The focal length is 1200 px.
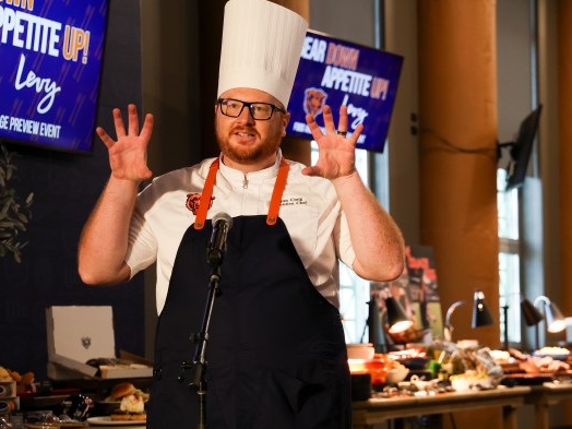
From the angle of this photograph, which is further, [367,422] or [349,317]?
[349,317]

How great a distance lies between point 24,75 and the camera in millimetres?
4432

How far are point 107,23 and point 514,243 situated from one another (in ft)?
20.9

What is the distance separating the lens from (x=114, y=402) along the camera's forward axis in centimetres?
378

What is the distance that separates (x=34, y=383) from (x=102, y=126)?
4.33 feet

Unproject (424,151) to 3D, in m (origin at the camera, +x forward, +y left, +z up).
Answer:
(8.76, -1.01, 0.46)

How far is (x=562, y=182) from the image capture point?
10.9 metres

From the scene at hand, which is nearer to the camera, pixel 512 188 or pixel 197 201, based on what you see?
pixel 197 201

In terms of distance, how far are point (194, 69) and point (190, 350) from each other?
4281 mm

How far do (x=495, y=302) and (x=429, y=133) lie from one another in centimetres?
132

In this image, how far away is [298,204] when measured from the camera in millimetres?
2506

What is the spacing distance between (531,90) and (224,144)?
8.58 meters

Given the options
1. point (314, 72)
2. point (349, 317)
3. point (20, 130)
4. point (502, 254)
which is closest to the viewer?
point (20, 130)

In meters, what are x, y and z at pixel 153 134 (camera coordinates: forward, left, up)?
(6.20, 0.68, 0.41)

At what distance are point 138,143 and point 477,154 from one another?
645 cm

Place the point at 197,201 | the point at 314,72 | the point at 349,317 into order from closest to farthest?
1. the point at 197,201
2. the point at 314,72
3. the point at 349,317

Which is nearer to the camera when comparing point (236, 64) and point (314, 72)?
point (236, 64)

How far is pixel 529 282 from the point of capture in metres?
10.5

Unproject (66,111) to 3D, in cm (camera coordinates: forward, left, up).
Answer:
(463, 85, 40)

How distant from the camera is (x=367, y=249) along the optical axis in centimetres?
241

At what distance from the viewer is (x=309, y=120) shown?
8.00 feet

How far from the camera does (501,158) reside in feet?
31.9

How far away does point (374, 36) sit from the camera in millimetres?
8532
